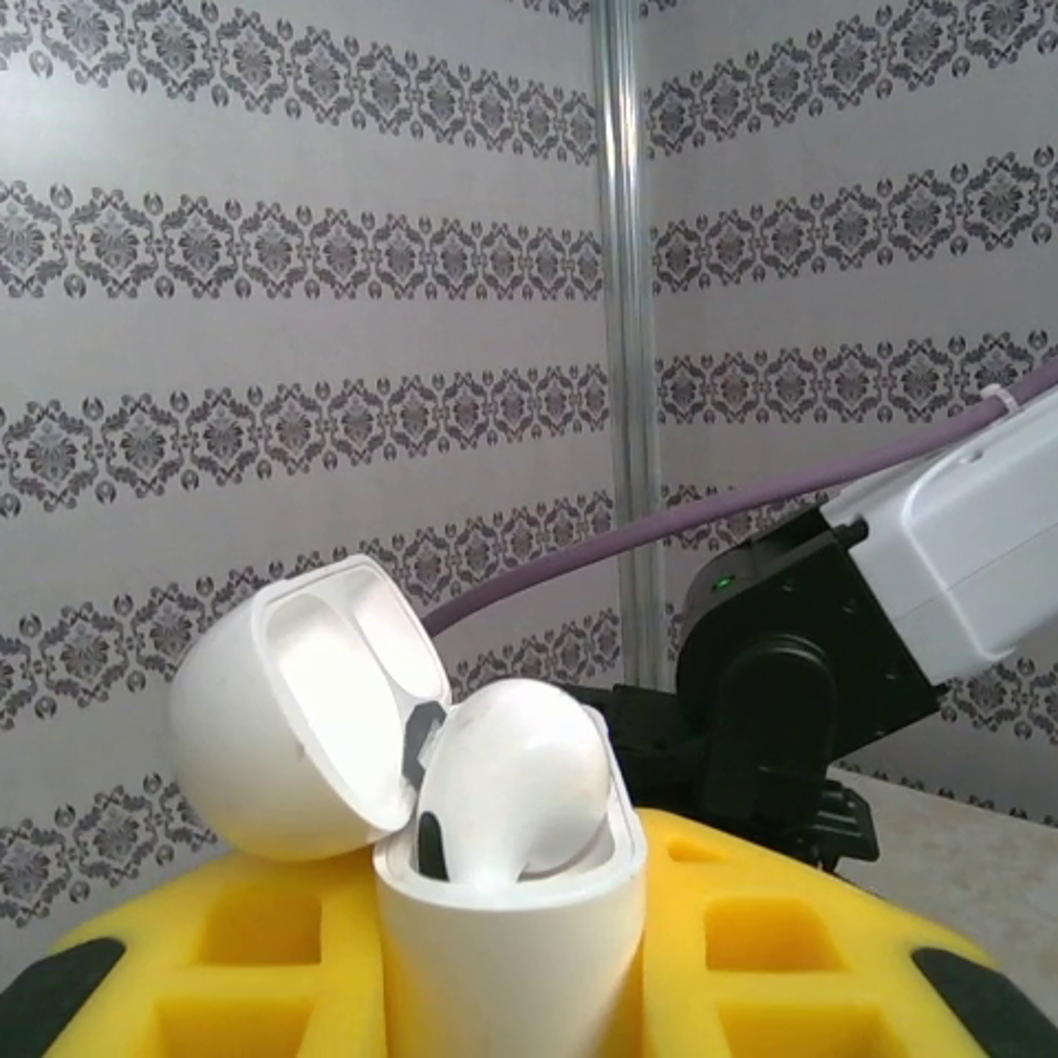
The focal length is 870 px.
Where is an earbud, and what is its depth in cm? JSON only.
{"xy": [512, 803], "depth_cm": 6.8}
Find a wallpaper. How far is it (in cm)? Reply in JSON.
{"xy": [212, 296], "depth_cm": 62.4}
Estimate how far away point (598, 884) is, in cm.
6.2
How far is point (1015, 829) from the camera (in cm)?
65.2
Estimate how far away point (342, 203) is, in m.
0.692
